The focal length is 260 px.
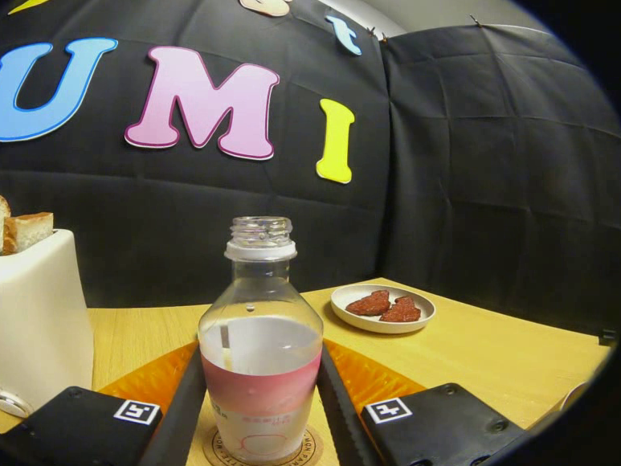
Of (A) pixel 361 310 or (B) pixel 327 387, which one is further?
(A) pixel 361 310

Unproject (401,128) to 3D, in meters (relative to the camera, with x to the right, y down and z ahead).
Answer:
(0.427, -0.530, 1.059)

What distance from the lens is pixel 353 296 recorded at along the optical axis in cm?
53.9

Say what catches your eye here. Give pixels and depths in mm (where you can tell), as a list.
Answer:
- orange mat (363, 374): 103 mm
- round coaster (300, 461)
- bottle (260, 345): 97 mm
- white toaster (6, 321)
- small plate (340, 307)

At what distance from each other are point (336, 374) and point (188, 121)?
0.54 m

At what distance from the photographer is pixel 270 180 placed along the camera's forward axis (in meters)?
0.62

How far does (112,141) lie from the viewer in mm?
344

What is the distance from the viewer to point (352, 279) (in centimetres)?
94.2

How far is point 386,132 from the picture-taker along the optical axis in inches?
41.02

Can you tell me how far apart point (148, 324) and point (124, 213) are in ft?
0.76

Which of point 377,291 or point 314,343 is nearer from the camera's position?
point 314,343

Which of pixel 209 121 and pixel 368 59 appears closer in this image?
pixel 209 121

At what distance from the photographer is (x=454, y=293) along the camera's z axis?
0.93 metres

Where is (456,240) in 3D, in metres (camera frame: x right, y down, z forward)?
(0.586, 0.032, 0.934)

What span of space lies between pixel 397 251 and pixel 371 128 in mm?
583

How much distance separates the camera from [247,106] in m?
0.54

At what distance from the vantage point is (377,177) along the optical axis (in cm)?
100.0

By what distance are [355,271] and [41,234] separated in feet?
3.02
